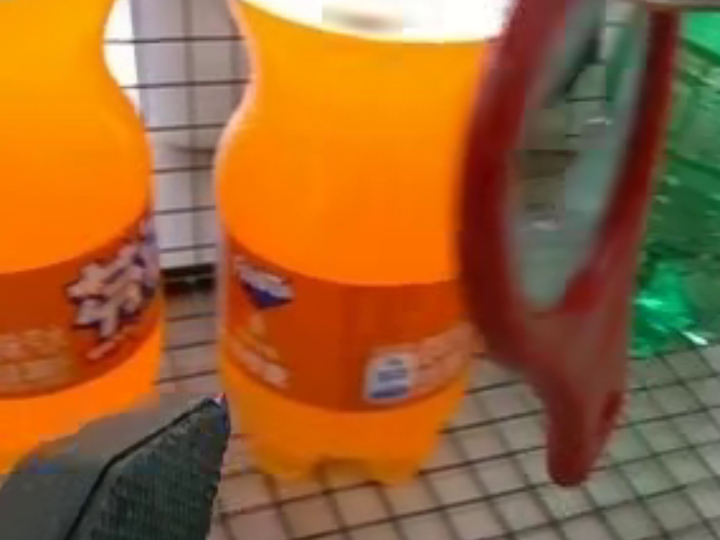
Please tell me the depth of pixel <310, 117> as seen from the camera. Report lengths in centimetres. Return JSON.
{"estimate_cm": 19.0}
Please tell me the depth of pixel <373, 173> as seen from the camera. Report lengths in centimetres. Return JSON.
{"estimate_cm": 19.0}
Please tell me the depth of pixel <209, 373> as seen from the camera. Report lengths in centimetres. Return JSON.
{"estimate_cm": 28.5}
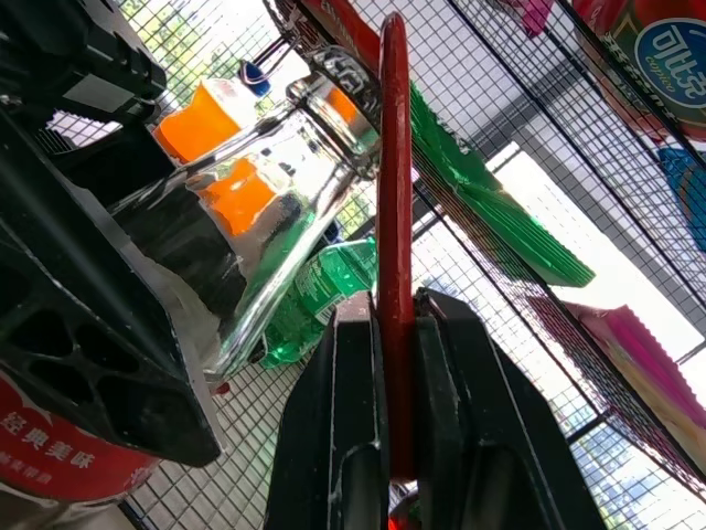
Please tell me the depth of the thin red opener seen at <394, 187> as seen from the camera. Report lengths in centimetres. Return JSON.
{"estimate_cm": 8.3}
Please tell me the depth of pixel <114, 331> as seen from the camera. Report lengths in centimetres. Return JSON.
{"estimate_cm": 6.9}
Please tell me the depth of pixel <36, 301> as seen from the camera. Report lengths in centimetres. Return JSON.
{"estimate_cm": 6.6}
